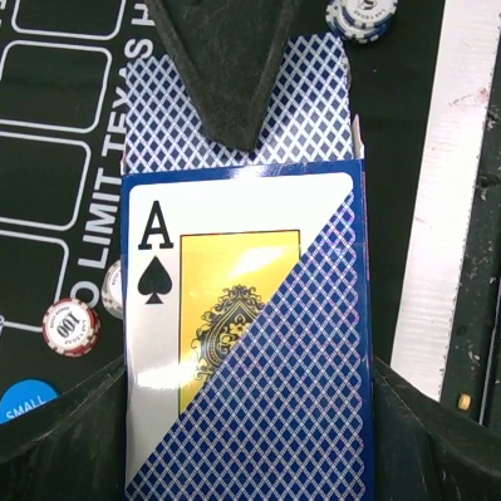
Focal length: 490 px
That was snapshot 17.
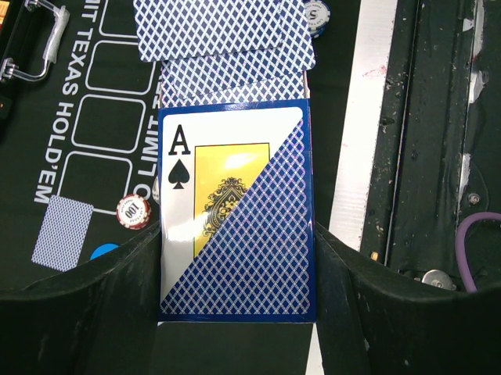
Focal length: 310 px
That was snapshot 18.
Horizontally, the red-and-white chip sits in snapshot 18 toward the left.
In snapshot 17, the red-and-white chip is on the left.
